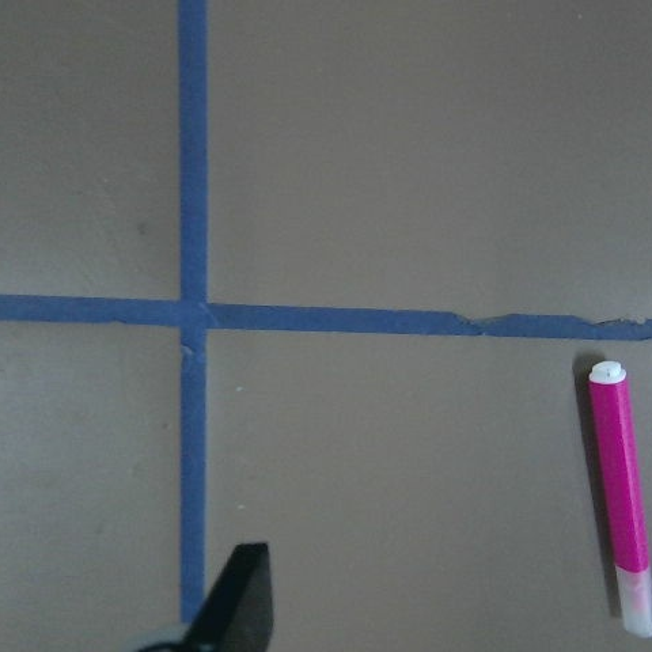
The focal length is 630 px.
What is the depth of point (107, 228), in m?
0.233
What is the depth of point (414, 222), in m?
0.249
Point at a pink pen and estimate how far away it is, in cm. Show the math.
Position in the image: (609, 387)
Opposite edges: (606, 501), (641, 497)
Span in the image = √((641 − 606)² + (501 − 497)²) = 35 px
Real span ≈ 1.5 cm
Depth = focal length × real span ÷ span in the image = 630 × 1.5 ÷ 35 = 27.0 cm
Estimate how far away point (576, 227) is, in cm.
25.9
